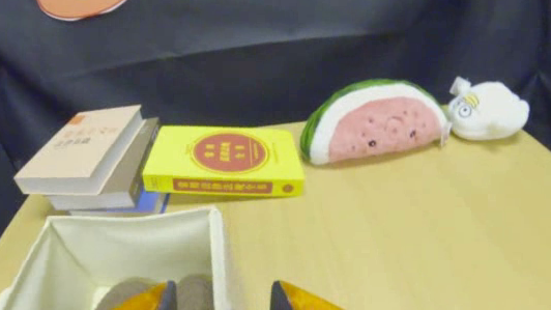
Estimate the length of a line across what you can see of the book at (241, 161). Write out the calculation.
Real size ~ 26.2 cm
Edges: (149, 158), (301, 163)
Apparent size = sqrt((301 - 149)**2 + (163 - 158)**2) = 152 px
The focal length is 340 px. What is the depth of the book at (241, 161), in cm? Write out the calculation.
Distance = focal length * real size / apparent size = 340 * 26.2 / 152 = 58.6 cm
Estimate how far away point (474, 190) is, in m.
0.46
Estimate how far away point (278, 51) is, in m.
0.81
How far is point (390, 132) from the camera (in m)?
0.56
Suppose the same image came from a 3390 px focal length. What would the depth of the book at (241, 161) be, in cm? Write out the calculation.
Distance = focal length * real size / apparent size = 3390 * 26.2 / 152 = 584.3 cm
